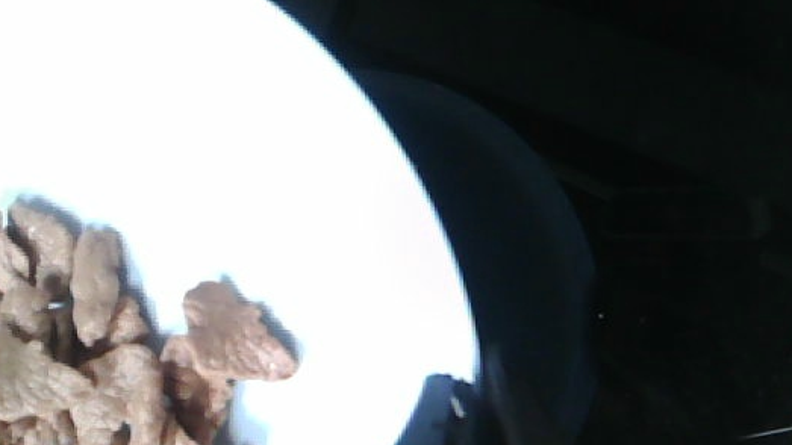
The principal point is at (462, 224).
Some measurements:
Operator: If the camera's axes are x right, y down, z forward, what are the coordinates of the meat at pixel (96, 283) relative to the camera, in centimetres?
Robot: [-8.4, 1.4, 17.3]
